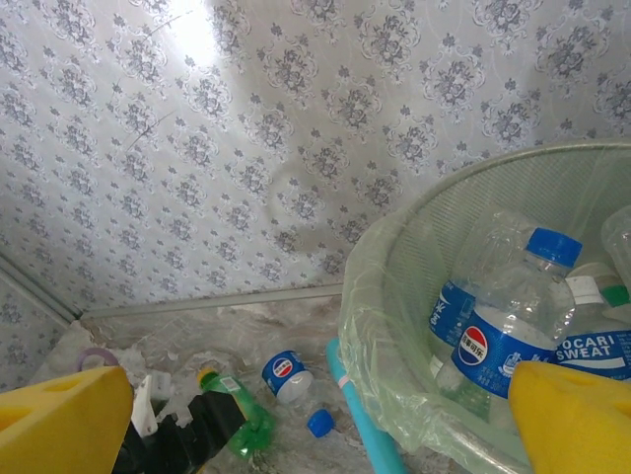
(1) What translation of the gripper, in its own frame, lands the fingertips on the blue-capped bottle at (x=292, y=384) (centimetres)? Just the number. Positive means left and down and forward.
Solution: (+3.2, +31.3, +30.0)
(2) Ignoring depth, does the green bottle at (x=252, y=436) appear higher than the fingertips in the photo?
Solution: no
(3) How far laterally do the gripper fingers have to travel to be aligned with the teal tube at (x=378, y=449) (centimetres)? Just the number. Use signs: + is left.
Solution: -6.8
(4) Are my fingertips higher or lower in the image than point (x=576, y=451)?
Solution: higher
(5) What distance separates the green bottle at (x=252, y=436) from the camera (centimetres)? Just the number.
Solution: 47.4
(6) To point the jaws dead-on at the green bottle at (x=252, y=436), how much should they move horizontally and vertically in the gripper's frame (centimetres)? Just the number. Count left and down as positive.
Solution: (+7.9, +35.3)
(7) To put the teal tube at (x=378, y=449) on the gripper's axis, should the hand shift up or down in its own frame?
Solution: down
